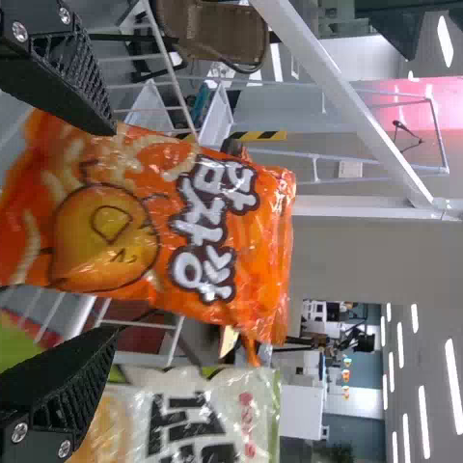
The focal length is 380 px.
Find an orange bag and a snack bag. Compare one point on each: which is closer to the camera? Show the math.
Orange bag: pixel (141, 214), depth ≈ 27.1 cm
Snack bag: pixel (188, 414), depth ≈ 23.9 cm
Depths: 23.9 < 27.1
Closer to the camera: snack bag
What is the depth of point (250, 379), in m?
0.285
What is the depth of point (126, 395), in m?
0.229
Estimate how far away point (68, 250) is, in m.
0.253
